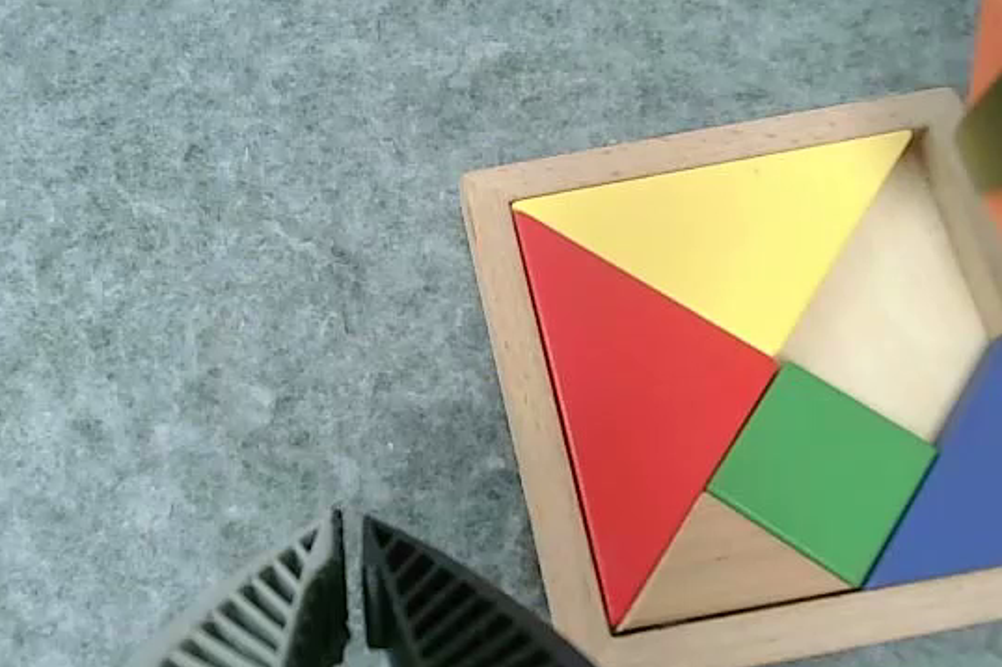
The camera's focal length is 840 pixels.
Operator: Compared with the green square @ (x=820, y=472), does the yellow triangle @ (x=736, y=228) have more room between it and the photo's bottom edge?
Robot: yes
Operator: Reading the image from its top edge downward, does the green square @ (x=820, y=472) come before the yellow triangle @ (x=736, y=228)?
Robot: no
Operator: If I pad the canvas so the green square @ (x=820, y=472) ends up centred, which side needs no padding, right or left?
Robot: left
Operator: Would the claim 'the green square @ (x=820, y=472) sits to the left of the red triangle @ (x=634, y=382) from the camera's view' be accurate?
Robot: no
